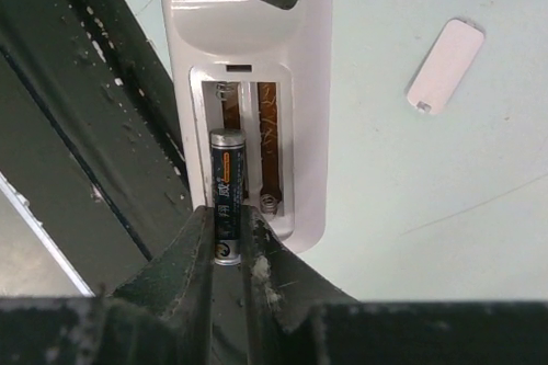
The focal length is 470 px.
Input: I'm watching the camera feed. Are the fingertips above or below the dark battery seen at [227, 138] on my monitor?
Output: below
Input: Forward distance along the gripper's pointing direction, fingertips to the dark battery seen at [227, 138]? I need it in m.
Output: 0.007 meters
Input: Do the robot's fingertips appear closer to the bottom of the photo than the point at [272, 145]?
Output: yes
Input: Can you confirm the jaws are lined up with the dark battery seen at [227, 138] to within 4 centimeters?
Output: yes
